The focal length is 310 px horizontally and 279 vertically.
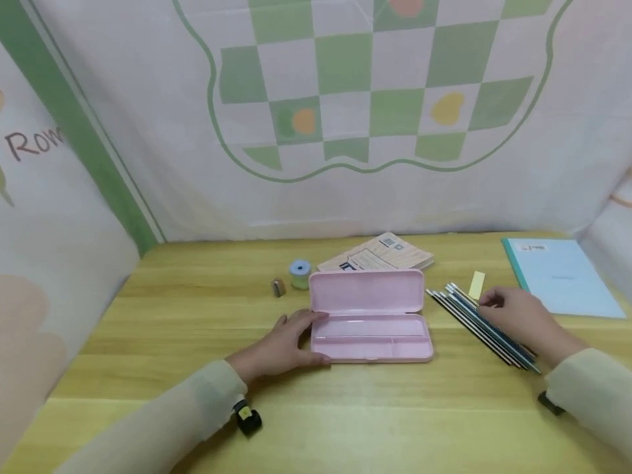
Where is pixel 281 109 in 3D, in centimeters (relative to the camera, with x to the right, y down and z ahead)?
(-5.7, -23.9, 52.9)

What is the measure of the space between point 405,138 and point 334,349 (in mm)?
430

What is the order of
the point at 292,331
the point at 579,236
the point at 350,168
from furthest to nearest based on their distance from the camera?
the point at 579,236 > the point at 350,168 > the point at 292,331

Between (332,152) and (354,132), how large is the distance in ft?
0.189

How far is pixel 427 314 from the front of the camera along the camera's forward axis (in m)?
0.586

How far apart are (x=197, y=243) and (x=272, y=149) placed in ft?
1.227

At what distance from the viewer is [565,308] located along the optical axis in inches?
22.02

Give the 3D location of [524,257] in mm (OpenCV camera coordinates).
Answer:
(435, 48, 658)

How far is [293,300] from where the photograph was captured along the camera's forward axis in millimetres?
641

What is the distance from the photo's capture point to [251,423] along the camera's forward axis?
0.447 meters

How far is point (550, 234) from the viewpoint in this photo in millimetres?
697

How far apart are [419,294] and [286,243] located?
36.1 cm

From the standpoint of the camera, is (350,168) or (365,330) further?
(350,168)

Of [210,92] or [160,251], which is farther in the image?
[160,251]

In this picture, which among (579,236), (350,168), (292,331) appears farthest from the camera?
(579,236)

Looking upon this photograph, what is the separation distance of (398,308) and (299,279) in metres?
0.217

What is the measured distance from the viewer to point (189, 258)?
30.03 inches

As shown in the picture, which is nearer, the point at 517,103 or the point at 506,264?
the point at 517,103

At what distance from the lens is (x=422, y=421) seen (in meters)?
0.443

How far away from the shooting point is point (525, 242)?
2.285 ft

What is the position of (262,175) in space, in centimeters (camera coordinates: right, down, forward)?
(-10.9, -13.7, 63.5)

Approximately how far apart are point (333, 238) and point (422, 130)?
0.350 m

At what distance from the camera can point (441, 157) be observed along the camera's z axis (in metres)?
0.593
